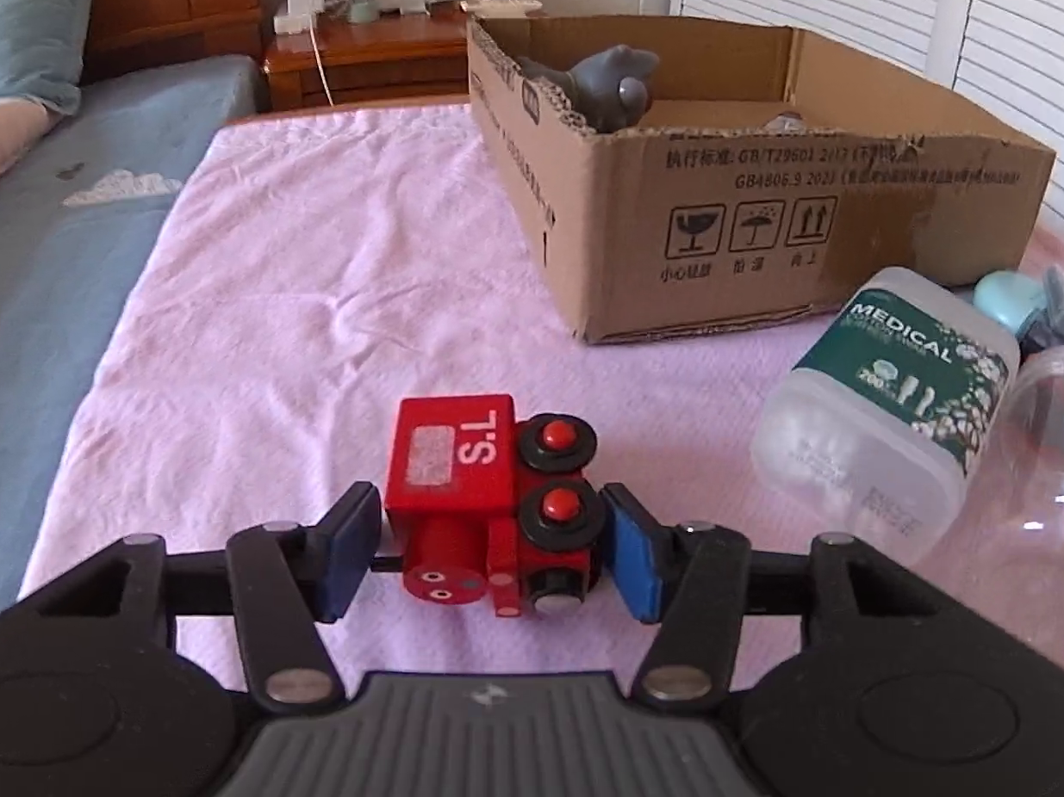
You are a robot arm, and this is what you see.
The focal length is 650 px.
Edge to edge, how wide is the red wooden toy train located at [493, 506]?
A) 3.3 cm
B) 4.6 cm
B
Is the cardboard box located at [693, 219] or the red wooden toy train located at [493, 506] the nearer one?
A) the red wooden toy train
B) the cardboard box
A
